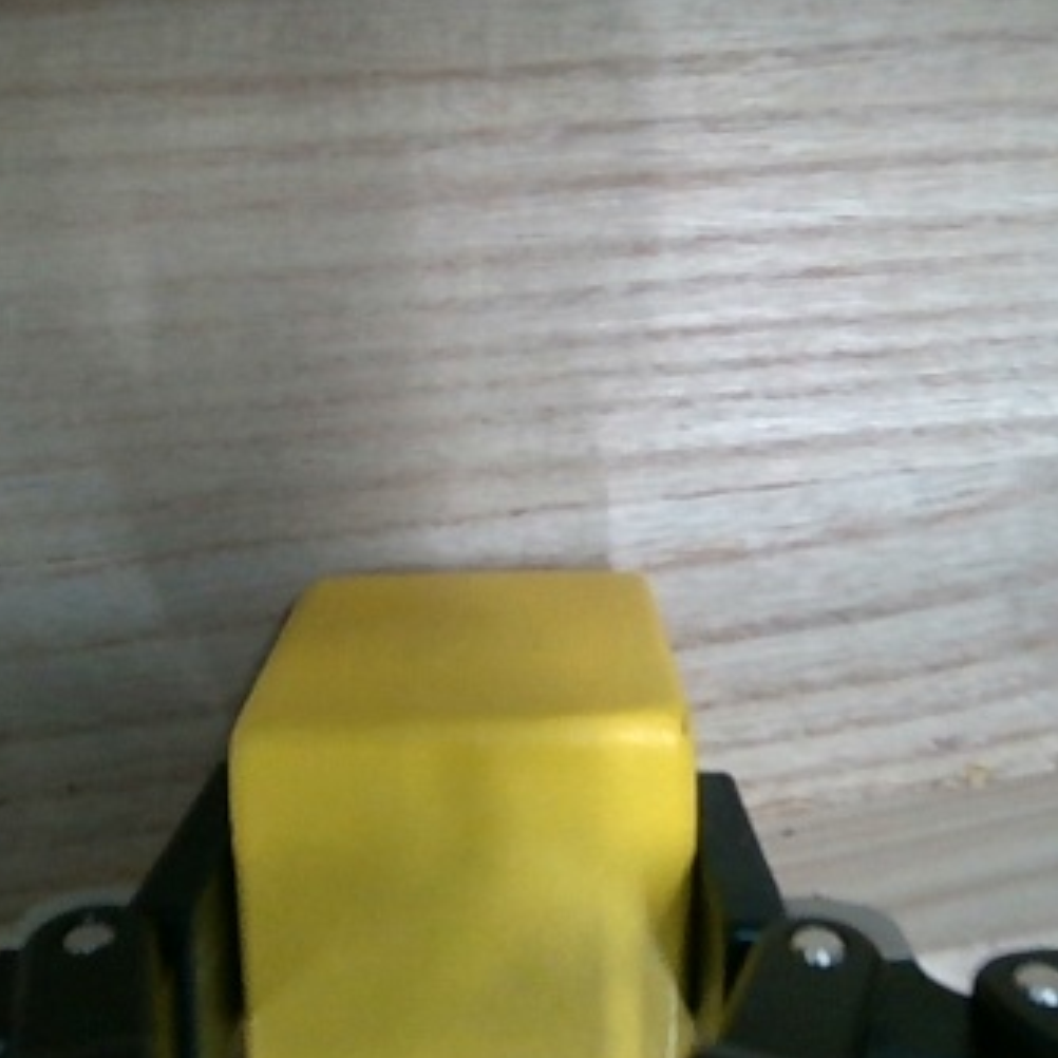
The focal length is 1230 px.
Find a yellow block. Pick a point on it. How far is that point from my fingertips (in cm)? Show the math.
Where the fingertips would meet: pixel (484, 837), depth ≈ 16.4 cm
Yellow block: pixel (460, 844), depth ≈ 13.4 cm
Forward = object depth − fingertip depth = 13.4 − 16.4 = -3.0 cm
Right of the fingertips ≈ -0.1 cm
Down from the fingertips ≈ -1.0 cm
Distance = √(forward² + right² + down²) = √((-3.0)² + (-0.1)² + (-1.0)²) = 3.2 cm
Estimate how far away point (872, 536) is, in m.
0.19
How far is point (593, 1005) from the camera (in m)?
0.14
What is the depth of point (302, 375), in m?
0.18
